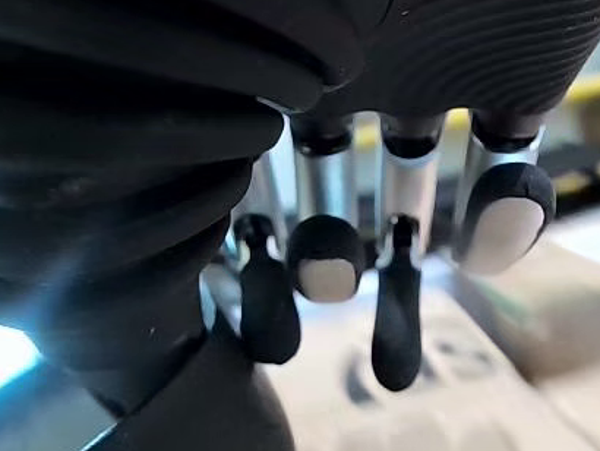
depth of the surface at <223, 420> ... 8.1 cm
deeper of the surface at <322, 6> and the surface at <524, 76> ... The surface at <524, 76>
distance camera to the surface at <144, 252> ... 6.4 cm
